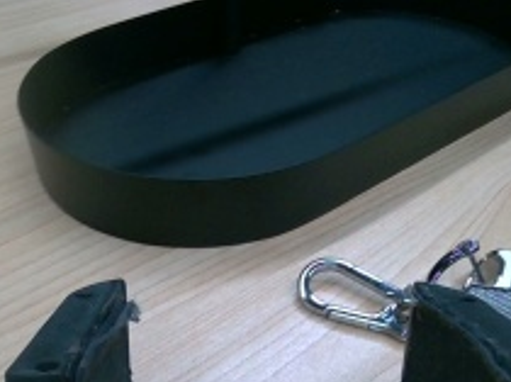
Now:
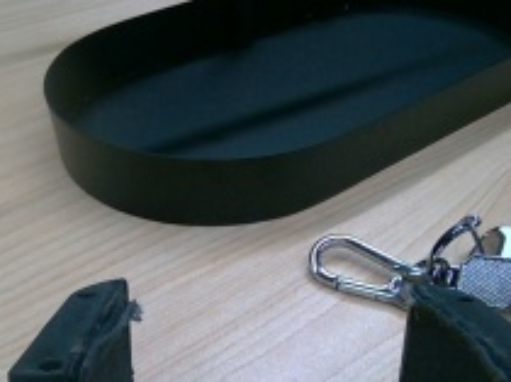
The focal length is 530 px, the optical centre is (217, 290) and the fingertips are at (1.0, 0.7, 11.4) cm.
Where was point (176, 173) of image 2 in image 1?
[157, 193]
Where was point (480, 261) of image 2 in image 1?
[480, 290]
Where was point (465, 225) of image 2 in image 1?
[463, 250]
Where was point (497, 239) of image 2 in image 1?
[496, 264]
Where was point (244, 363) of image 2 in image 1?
out of view
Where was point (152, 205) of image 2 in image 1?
[132, 226]
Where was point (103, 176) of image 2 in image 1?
[81, 194]
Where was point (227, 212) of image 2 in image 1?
[211, 233]
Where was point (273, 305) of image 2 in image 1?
[261, 335]
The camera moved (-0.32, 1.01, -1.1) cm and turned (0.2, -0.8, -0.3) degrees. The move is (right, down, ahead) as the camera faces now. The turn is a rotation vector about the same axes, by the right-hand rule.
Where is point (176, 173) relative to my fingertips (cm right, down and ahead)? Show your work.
Same point in image 1: (157, 193)
Lens distortion: small
With the camera's turn undone = (157, 193) rotated by (-0.2, 0.8, 0.3) degrees = (165, 195)
Shift in y = 195 - 173 = 22 px
Pixels from centre = 195 - 290 = -95 px
Depth = (focal length * move down - pixels from centre * move ahead) / shift = (530 * 1.01 - (-95) * (-1.1)) / 22 = (535.3 - 104.5) / 22 = 430.8 / 22 = 19.6 cm
Right of the camera = (x - centre x) * depth / focal length = (176 - 217) * 19.6 / 530 = -1.5 cm
Down from the camera = (y - centre y) * depth / focal length = (173 - 290) * 19.6 / 530 = -4.3 cm
Offset = (right, down, depth) - fingertips = (-1.5, -4.3, 19.6) - (1.0, 0.7, 11.4) = (-2.5, -5.0, 8.2) cm
Would the fingertips close on that exact spot? no
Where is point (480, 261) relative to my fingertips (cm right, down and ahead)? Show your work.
Same point in image 1: (480, 290)
Lens distortion: small
With the camera's turn undone = (480, 290) rotated by (-0.2, 0.8, 0.3) degrees = (489, 293)
Shift in y = 293 - 261 = 32 px
Pixels from centre = 293 - 290 = 3 px
Depth = (focal length * move down - pixels from centre * move ahead) / shift = (530 * 1.01 - 3 * (-1.1)) / 32 = (535.3 - (-3.3)) / 32 = 538.6 / 32 = 16.8 cm
Right of the camera = (x - centre x) * depth / focal length = (480 - 217) * 16.8 / 530 = 8.3 cm
Down from the camera = (y - centre y) * depth / focal length = (261 - 290) * 16.8 / 530 = -0.9 cm
Offset = (right, down, depth) - fingertips = (8.3, -0.9, 16.8) - (1.0, 0.7, 11.4) = (7.3, -1.6, 5.4) cm
Would the fingertips close on that exact spot? no
